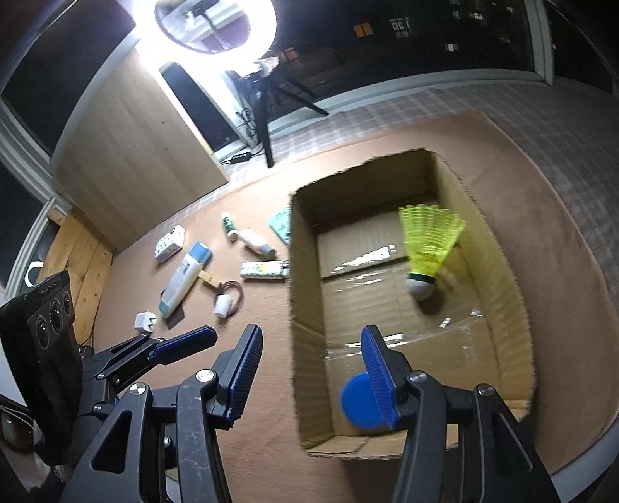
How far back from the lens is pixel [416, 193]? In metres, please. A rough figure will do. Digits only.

0.25

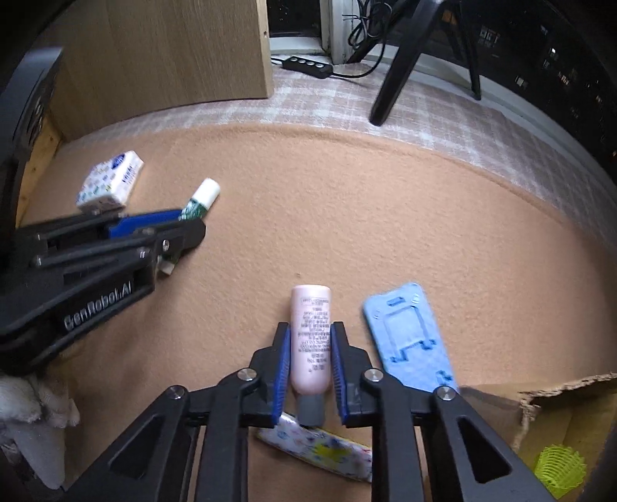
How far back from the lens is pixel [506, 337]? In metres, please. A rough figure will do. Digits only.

0.11

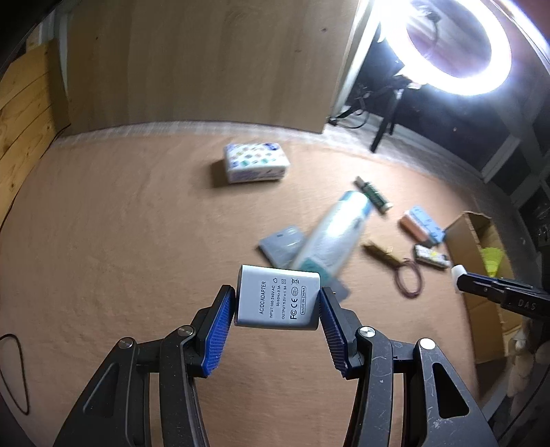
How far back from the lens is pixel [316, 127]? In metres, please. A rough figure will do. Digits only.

0.35

